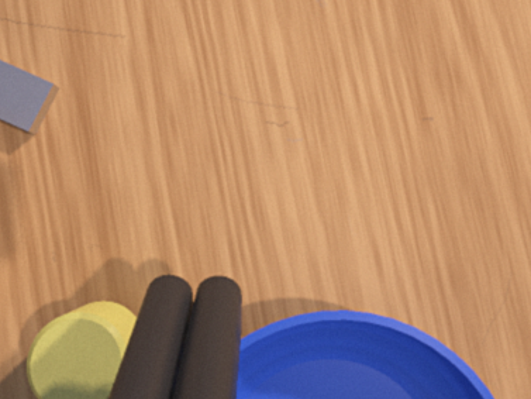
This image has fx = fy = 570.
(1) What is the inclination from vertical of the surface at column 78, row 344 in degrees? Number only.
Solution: 90
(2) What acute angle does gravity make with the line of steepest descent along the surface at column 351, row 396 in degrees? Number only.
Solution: 90
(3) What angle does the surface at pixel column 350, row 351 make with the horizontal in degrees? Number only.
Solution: 39
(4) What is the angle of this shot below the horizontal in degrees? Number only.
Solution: 87
